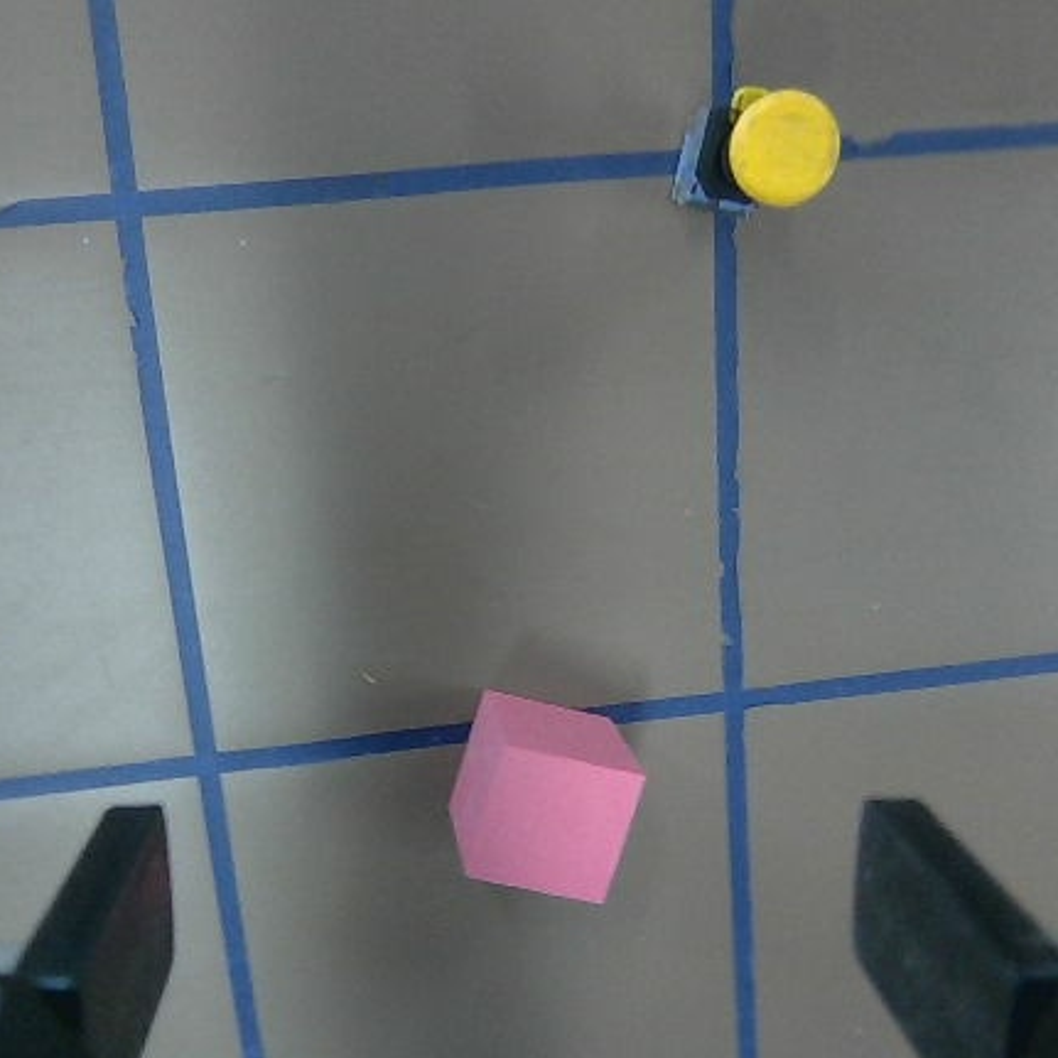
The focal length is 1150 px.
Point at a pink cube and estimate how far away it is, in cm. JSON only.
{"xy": [548, 786], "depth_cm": 45.5}
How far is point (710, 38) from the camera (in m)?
0.453
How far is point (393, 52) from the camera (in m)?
0.443
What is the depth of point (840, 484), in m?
0.503
